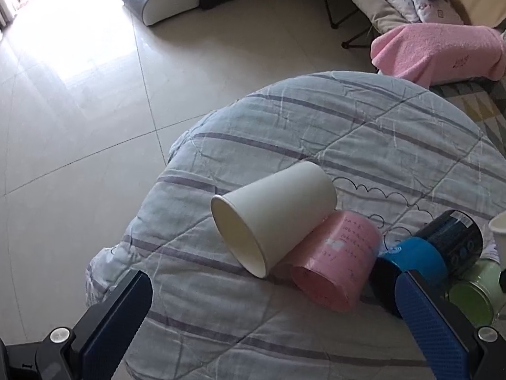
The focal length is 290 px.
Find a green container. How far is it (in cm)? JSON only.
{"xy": [475, 291], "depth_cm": 21.9}
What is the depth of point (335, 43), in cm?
145.2
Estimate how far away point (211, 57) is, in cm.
129.3
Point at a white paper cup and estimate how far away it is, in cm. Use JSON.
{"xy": [263, 218], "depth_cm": 20.3}
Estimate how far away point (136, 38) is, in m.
1.30
